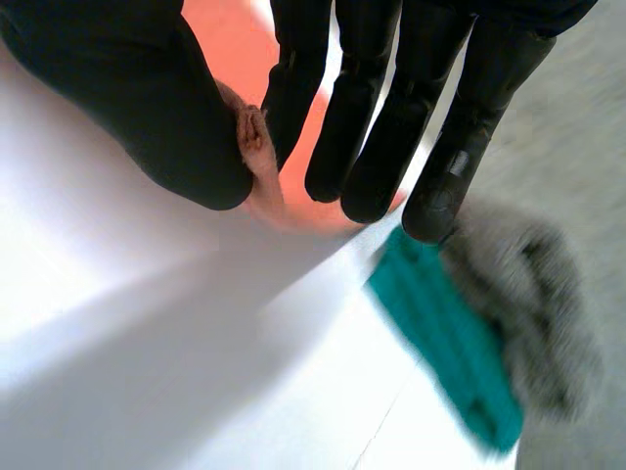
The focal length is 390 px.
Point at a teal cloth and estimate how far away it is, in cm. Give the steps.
Position in the image: (460, 345)
Endpoints: (385, 245), (519, 437)
Apparent span = √((519 - 385)² + (437 - 245)²) = 234 px
Actual span ≈ 18.3 cm
Depth = focal length · actual span / apparent span = 390 · 18.3 / 234 = 30.5 cm
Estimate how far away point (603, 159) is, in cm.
55.8
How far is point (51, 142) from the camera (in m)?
0.22
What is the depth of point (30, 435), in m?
0.15
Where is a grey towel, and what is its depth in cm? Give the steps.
Position in the image: (507, 259)
Endpoints: (494, 324), (578, 278)
Apparent span = √((578 - 494)² + (324 - 278)²) = 96 px
Actual span ≈ 6.8 cm
Depth = focal length · actual span / apparent span = 390 · 6.8 / 96 = 27.6 cm
